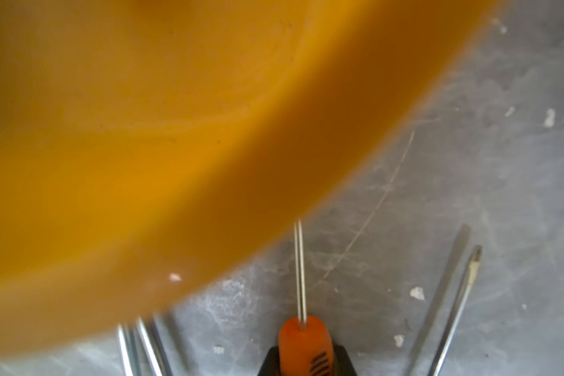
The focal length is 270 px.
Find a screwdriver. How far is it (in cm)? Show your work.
Pixel: (305, 346)
Edge pixels: (279, 334), (328, 331)
Span in the image = √((328 - 279)² + (334 - 331)²) = 49 px
Actual span ≈ 1.6 cm
Depth = focal length · actual span / span in the image = 270 · 1.6 / 49 = 8.8 cm
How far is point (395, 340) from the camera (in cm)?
9.6
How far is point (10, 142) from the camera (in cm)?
7.8
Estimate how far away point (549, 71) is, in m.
0.074
